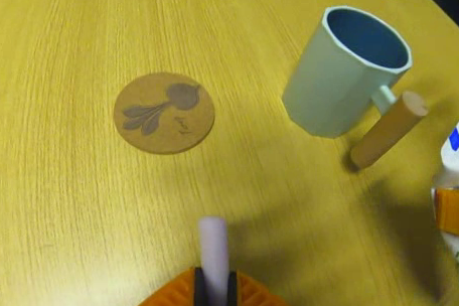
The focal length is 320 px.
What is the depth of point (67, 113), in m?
0.24
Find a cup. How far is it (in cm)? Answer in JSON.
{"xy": [329, 103], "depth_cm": 23.4}
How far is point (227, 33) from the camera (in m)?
0.33
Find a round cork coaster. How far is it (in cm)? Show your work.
Pixel: (164, 113)
Edge pixels: (113, 113), (213, 113)
Size in pixels = 213 - 113 = 100 px
Actual size ≈ 8.2 cm
Distance = focal length × actual size / size in pixels = 320 × 8.2 / 100 = 26.2 cm
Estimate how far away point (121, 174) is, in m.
0.22
